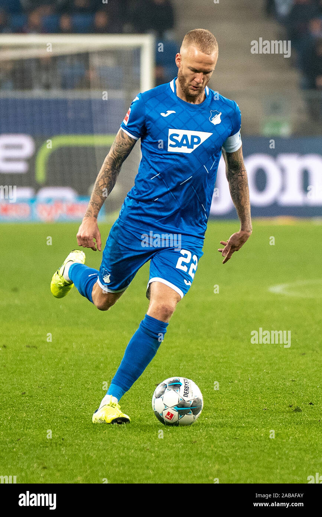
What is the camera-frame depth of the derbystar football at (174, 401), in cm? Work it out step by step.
Opposite edges: (151, 401), (203, 401)
Real size across the line of sight: about 26.9 cm
Apparent size = 203 - 151 = 52 px
Focal length: about 1420 px
Distance from the camera = focal length * real size / apparent size = 1420 * 26.9 / 52 = 734.6 cm
